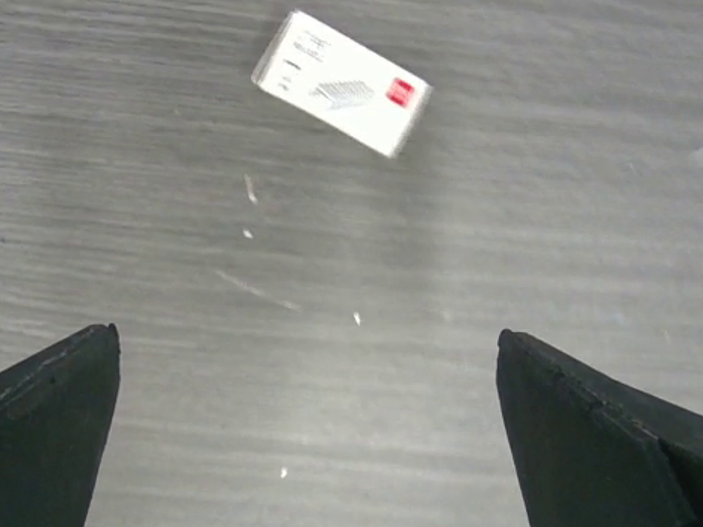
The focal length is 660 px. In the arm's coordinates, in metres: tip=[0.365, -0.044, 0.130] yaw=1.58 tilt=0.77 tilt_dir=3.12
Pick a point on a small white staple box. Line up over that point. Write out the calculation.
Small white staple box: at (319, 71)
Where the gripper would land: (301, 281)
Error right in the image ≈ 0.007 m
Error up in the image ≈ 0.078 m
Image right, in the arm's axes = (cos(yaw), sin(yaw)) = (cos(1.58), sin(1.58)) = (-0.009, 1.000)
Image up, in the arm's axes = (-sin(yaw), cos(yaw)) = (-1.000, -0.009)
Move = error right * image right + error up * image up = 0.007 * (-0.009, 1.000) + 0.078 * (-1.000, -0.009) = (-0.078, 0.006) m
New position = tip + move = (0.365, -0.044) + (-0.078, 0.006) = (0.287, -0.038) m
Length of the move = sqrt((-0.078)^2 + 0.006^2) = 0.078 m
Lined up before the move (within 0.02 m)? 0.078 >= 0.02, so no
